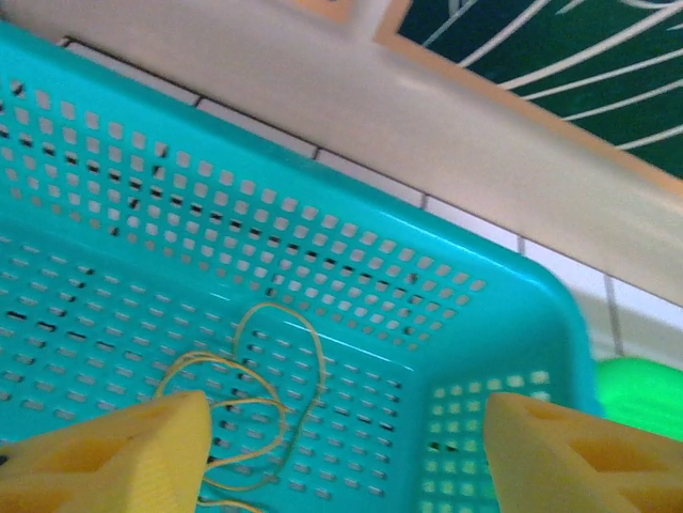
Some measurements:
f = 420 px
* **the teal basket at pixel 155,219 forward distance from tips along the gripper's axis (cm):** 14
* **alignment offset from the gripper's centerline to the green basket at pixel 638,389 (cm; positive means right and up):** 15, -9
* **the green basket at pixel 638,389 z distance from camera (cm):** 22
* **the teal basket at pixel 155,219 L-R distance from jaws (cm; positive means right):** -10
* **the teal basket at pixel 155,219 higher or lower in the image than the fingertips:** higher
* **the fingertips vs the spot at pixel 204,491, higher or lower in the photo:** higher
